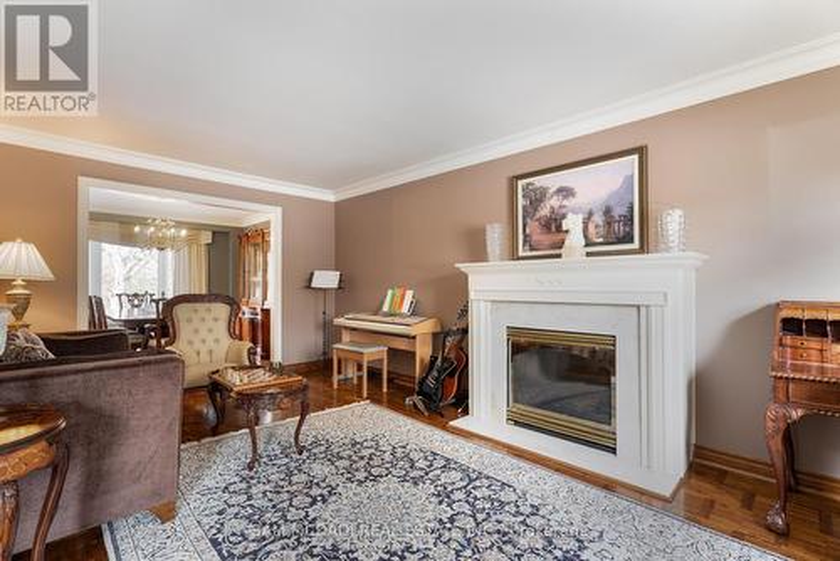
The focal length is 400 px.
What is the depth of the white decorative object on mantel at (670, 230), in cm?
252.1
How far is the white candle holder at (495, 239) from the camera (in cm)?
352.7
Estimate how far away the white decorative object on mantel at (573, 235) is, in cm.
297.7
